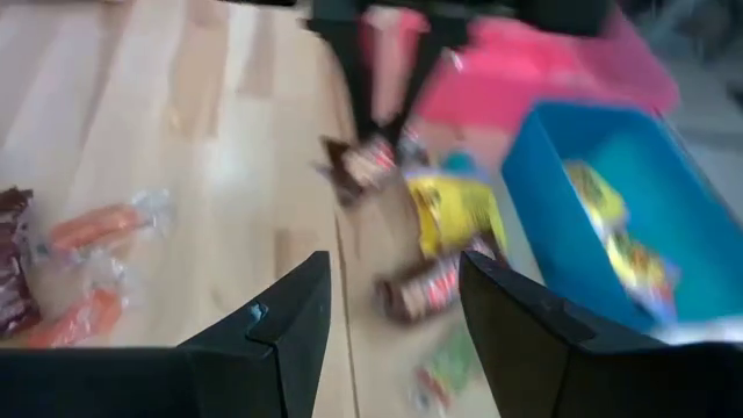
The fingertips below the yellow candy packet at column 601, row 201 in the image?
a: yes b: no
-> a
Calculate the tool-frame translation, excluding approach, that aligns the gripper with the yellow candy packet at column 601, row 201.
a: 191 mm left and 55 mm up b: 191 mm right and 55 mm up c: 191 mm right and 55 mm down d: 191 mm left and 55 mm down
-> c
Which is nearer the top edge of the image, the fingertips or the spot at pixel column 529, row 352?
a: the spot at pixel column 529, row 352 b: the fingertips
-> b
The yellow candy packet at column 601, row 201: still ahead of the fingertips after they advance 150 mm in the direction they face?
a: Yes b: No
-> a
